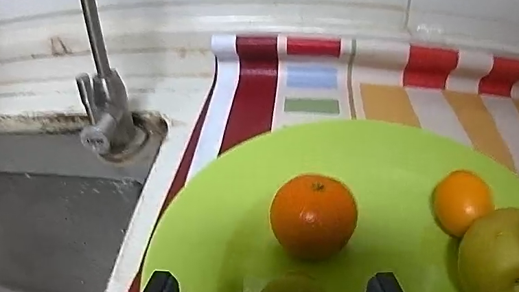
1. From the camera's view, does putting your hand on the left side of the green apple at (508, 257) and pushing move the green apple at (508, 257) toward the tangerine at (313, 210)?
no
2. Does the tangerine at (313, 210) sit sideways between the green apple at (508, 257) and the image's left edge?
yes
